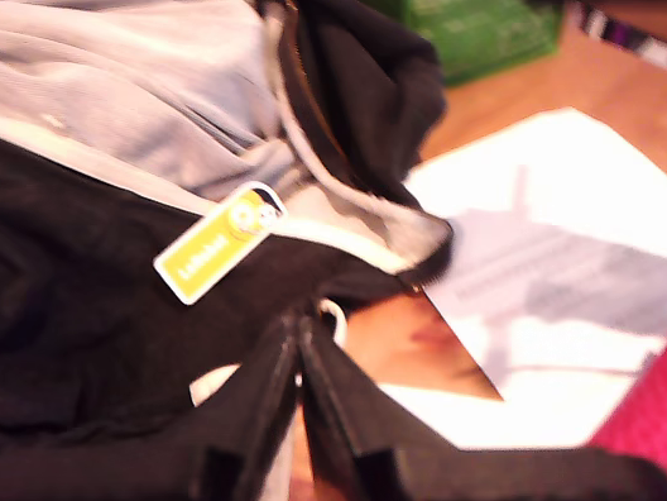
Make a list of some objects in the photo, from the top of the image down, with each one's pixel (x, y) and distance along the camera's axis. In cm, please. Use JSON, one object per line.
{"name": "yellow tag", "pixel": [193, 263], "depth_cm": 36.8}
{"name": "white ring", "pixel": [340, 332], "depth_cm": 33.3}

